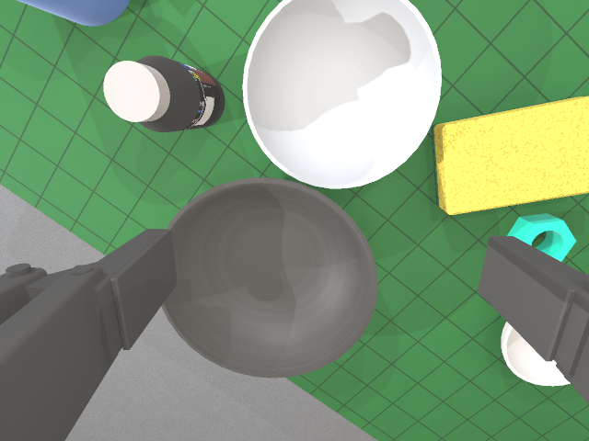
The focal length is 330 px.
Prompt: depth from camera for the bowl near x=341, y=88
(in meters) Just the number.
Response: 0.255

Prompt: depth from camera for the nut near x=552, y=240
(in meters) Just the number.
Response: 0.277

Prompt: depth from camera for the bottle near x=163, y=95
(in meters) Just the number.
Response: 0.175

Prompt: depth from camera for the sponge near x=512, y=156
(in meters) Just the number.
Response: 0.240

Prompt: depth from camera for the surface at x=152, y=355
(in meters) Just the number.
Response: 1.503

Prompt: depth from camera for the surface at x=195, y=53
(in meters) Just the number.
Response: 0.257

